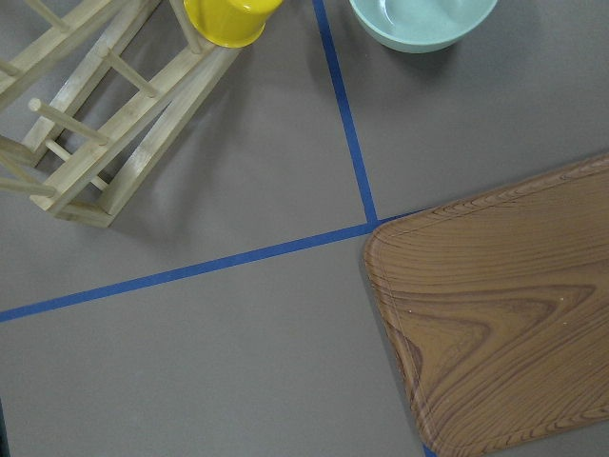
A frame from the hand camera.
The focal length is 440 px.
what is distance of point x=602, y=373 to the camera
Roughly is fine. Roughly 376 mm.
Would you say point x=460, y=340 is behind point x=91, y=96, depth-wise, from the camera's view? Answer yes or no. No.
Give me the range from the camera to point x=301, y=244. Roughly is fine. Roughly 423 mm.
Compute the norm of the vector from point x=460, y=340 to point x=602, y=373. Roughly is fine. Roughly 122 mm.
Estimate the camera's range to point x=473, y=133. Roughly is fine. Roughly 414 mm.
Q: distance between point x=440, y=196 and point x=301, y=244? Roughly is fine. Roughly 138 mm.
